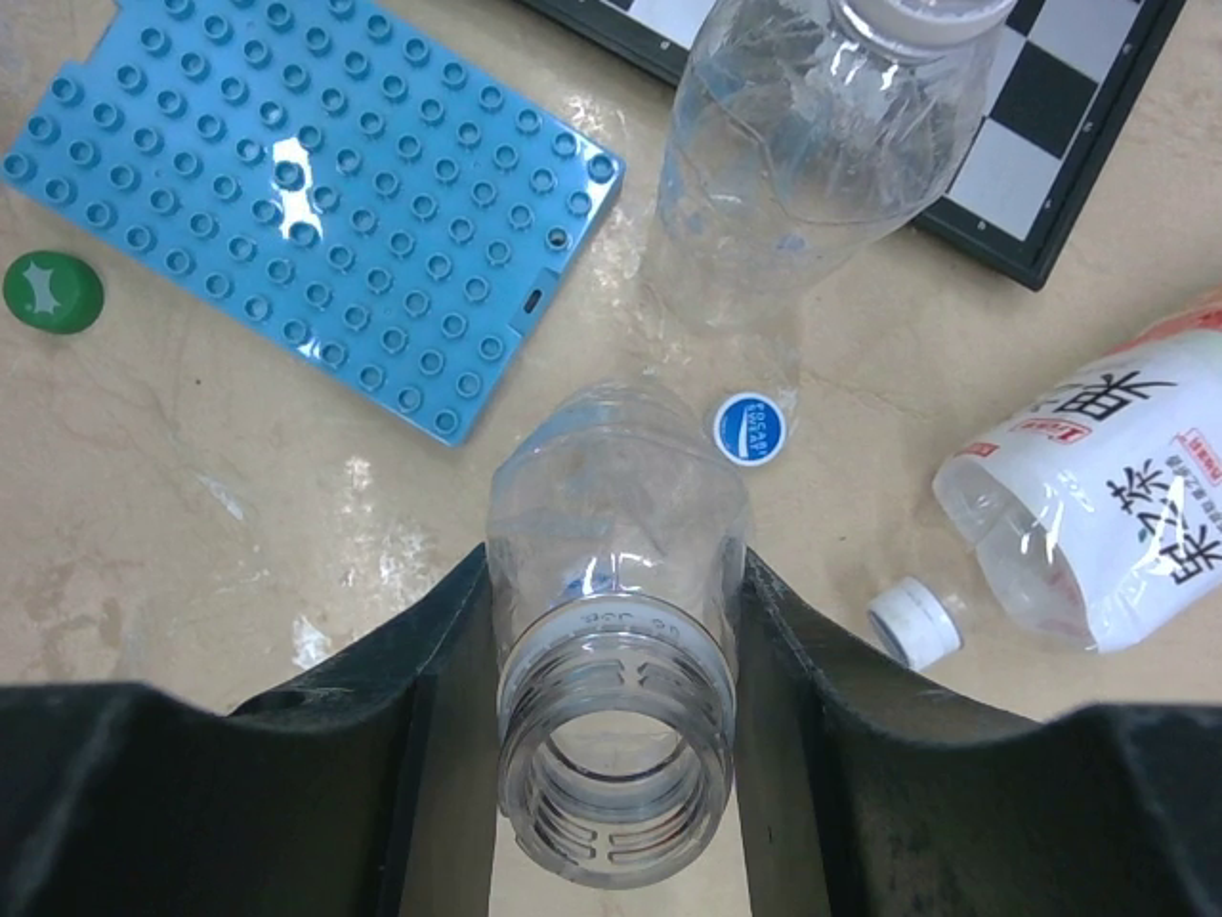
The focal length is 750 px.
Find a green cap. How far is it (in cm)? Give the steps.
Location: (52, 291)
Endpoints: (53, 253), (53, 333)
Span in the image = 333 - 253 = 80 px
Real span ≈ 2.9 cm
Depth = focal length × real span / span in the image = 750 × 2.9 / 80 = 27.2 cm
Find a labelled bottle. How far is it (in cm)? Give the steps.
Location: (1083, 505)
Endpoints: (1016, 415), (1156, 629)
Span in the image = √((1156 - 1016)² + (629 - 415)²) = 256 px
Real span ≈ 8.5 cm
Depth = focal length × real span / span in the image = 750 × 8.5 / 256 = 24.9 cm
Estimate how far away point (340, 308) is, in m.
0.275
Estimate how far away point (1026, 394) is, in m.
0.317
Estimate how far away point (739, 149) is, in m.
0.159
